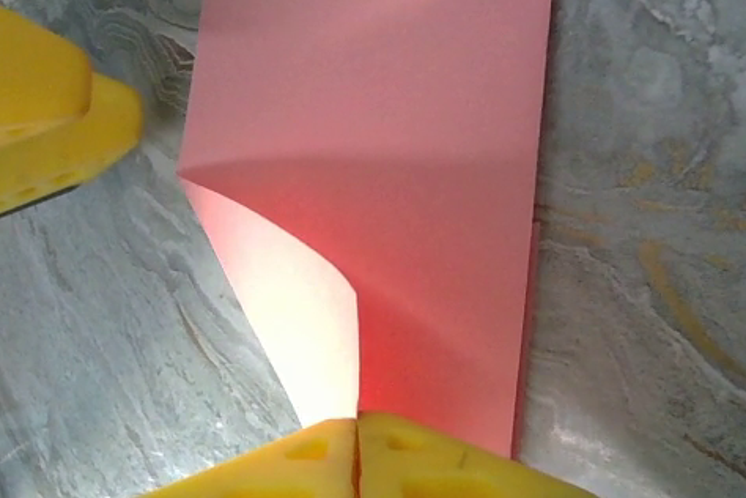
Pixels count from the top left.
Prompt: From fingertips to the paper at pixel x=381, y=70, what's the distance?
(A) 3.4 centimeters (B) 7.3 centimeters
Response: (B)

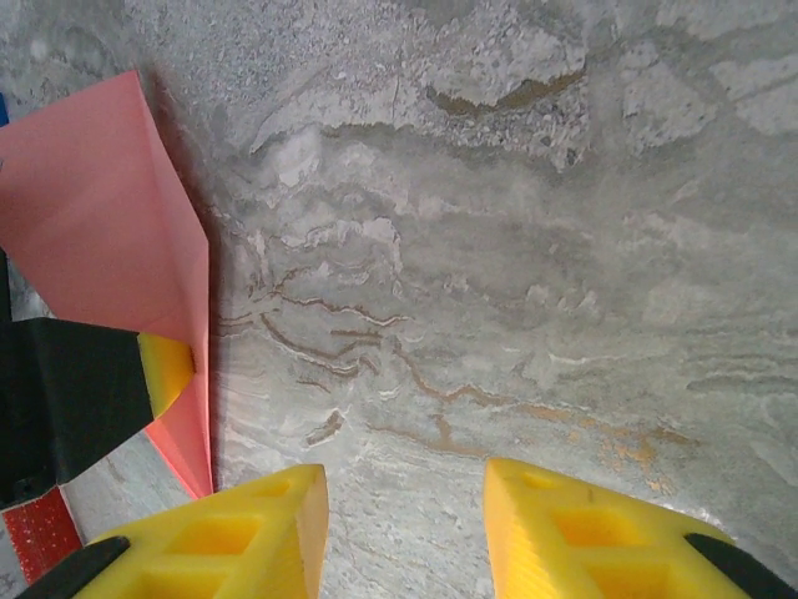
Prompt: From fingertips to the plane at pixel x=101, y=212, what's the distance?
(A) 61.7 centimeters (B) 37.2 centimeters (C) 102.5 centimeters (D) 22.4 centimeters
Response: (D)

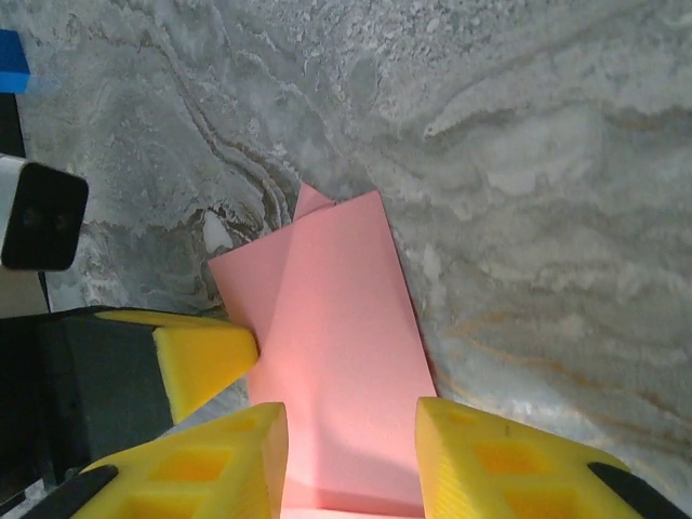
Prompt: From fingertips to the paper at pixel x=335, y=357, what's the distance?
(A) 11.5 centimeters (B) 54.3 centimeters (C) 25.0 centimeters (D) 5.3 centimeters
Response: (D)

